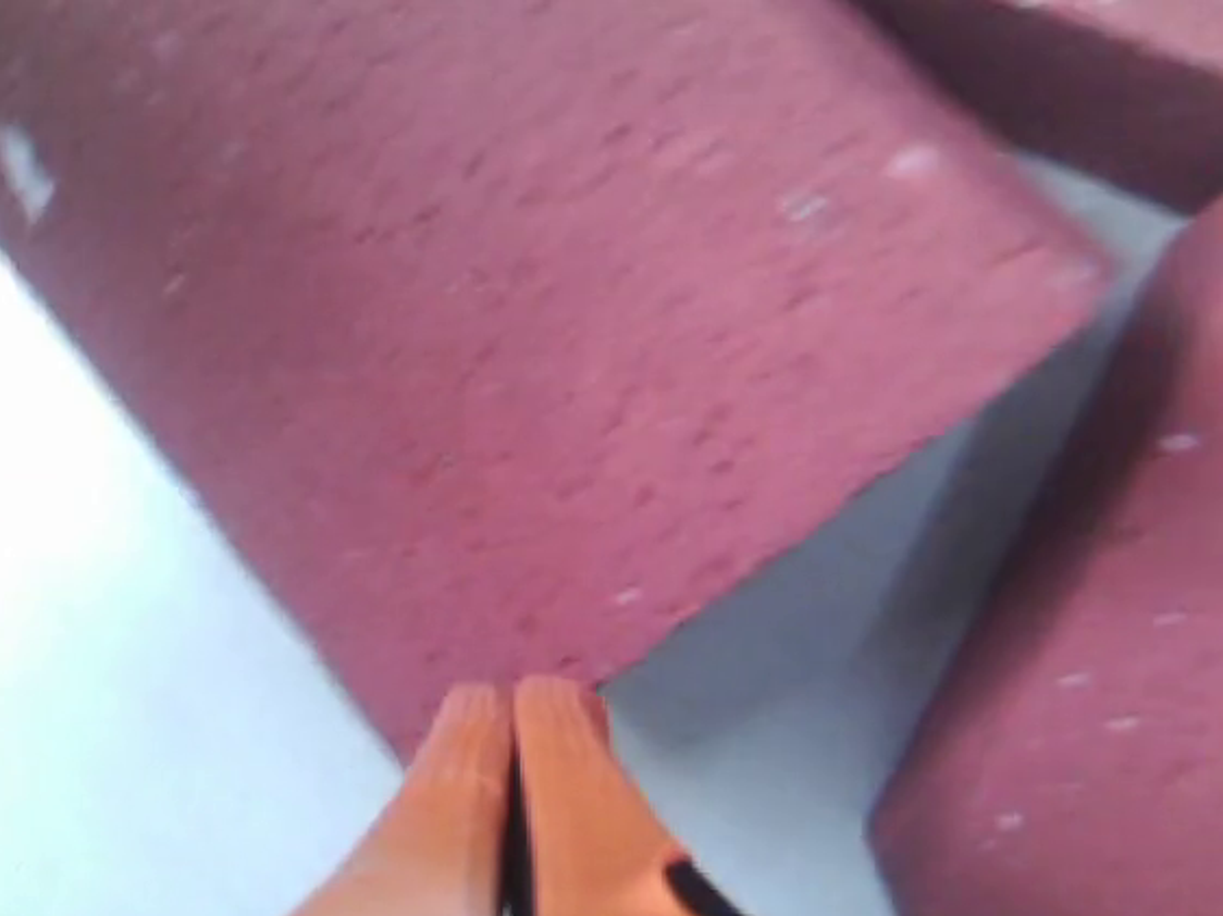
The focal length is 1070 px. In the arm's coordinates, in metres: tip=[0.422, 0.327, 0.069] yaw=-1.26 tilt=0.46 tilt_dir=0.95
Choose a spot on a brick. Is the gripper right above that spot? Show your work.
Brick: pixel (523, 314)
Where the gripper would land: (634, 655)
Error right in the picture ≈ -0.002 m
Error up in the picture ≈ 0.051 m
Picture right, in the arm's axes = (cos(yaw), sin(yaw)) = (cos(-1.26), sin(-1.26)) = (0.306, -0.952)
Picture up, in the arm's axes = (-sin(yaw), cos(yaw)) = (0.952, 0.306)
Move = error right * picture right + error up * picture up = -0.002 * (0.306, -0.952) + 0.051 * (0.952, 0.306) = (0.048, 0.018) m
New position = tip + move = (0.422, 0.327) + (0.048, 0.018) = (0.470, 0.345) m
Distance to move = sqrt(0.048^2 + 0.018^2) = 0.051 m
Lined up (within 0.02 m)? 0.051 >= 0.02, so no
